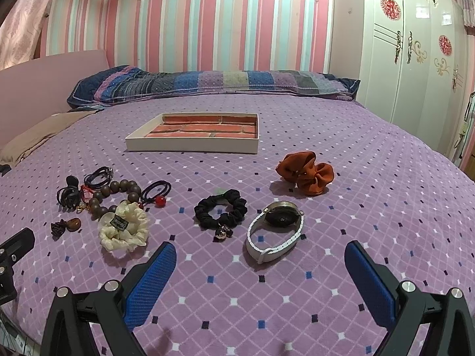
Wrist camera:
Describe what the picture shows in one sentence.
Several hair ties, a beaded bracelet, a white-strapped watch and a shallow tray lie on a bed with a purple patterned sheet, with black and blue gripper jaws in the foreground.
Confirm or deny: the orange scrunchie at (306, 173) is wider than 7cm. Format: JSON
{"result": false}
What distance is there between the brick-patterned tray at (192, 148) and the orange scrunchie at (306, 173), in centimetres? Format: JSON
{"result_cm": 26.7}
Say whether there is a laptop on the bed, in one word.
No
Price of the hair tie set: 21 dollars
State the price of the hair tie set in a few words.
21 dollars
